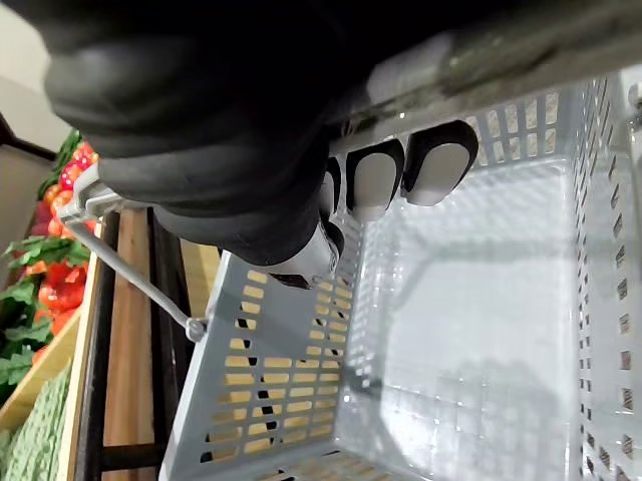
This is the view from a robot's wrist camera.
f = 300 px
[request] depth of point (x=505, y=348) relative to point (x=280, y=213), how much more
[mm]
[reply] 197
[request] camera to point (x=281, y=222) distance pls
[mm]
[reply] 71
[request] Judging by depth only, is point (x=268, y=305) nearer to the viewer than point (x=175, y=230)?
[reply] Nope
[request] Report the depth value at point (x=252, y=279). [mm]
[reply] 255
